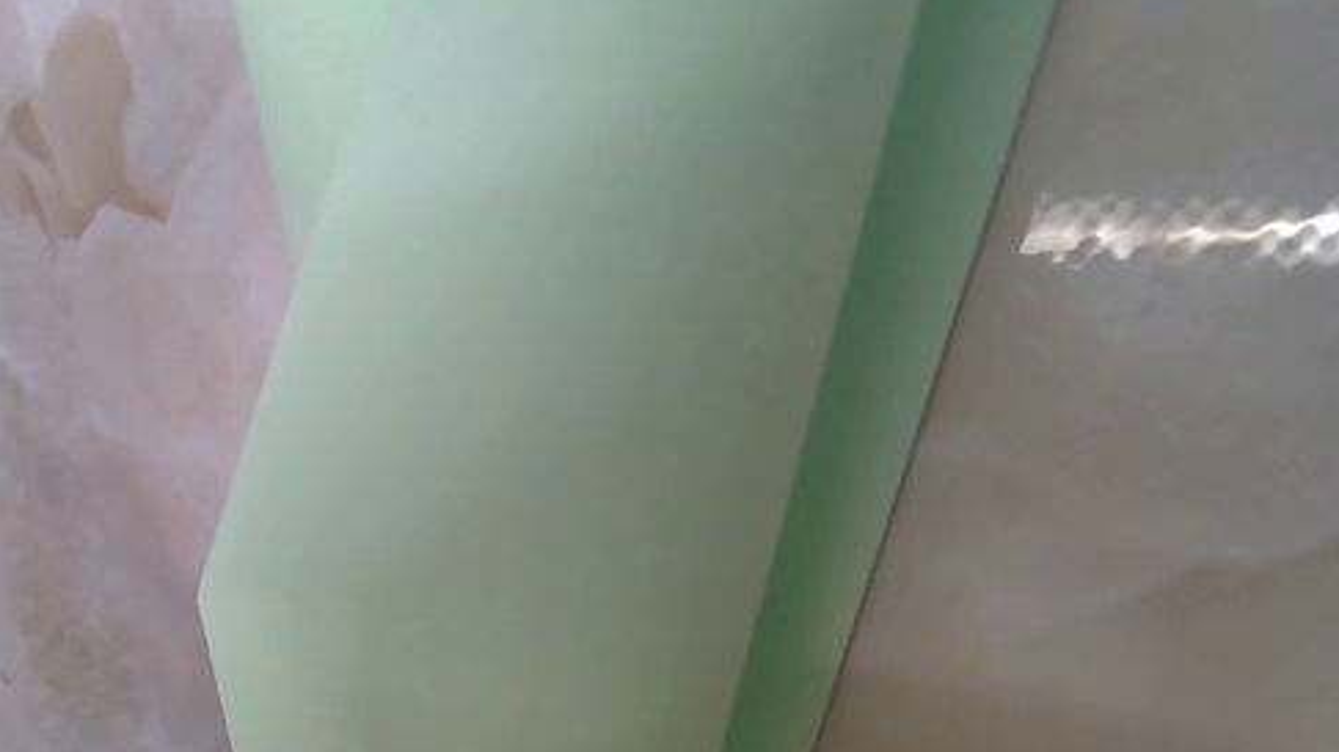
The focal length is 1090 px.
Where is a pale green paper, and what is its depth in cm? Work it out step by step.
Location: (491, 566)
Opposite edges: (265, 392), (779, 528)
Span in the image = sqrt((779 - 265)**2 + (528 - 392)**2) = 532 px
Real span ~ 4.4 cm
Distance from the camera = focal length * real span / span in the image = 1090 * 4.4 / 532 = 9.0 cm
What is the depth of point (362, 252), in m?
0.083
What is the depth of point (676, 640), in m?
0.082
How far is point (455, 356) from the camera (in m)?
0.081
